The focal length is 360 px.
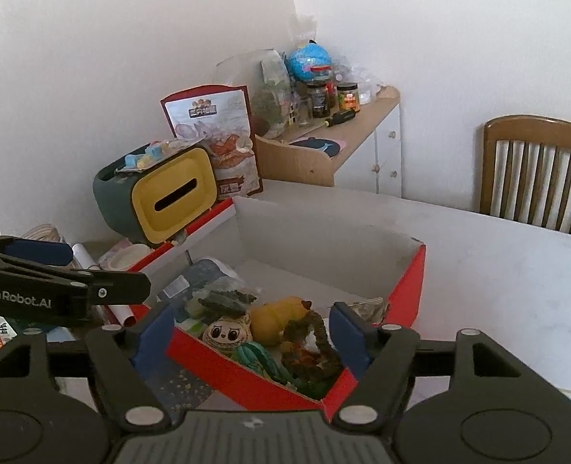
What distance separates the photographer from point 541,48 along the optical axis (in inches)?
30.85

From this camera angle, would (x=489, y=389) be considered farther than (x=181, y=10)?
No

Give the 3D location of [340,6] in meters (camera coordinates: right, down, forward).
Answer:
(0.199, -0.752, 1.043)

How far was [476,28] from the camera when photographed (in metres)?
0.87

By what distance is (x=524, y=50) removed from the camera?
2.689ft

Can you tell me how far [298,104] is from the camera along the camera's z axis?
3.226 feet

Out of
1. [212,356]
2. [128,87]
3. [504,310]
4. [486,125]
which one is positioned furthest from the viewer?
[486,125]

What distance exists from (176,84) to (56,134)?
32.0 centimetres

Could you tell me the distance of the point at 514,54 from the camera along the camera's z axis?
84.3cm

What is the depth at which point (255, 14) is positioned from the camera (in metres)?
0.95

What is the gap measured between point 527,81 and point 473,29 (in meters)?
0.23

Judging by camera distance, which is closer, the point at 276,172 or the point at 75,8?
the point at 75,8

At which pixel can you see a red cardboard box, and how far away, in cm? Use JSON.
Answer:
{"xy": [408, 275], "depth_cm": 32.9}

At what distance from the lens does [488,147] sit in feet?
3.07

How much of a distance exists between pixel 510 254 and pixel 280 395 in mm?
410

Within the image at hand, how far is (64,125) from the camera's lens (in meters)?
0.57

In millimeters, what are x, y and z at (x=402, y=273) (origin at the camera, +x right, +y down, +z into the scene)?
(133, 47, 399)

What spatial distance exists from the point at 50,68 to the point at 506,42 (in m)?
1.18
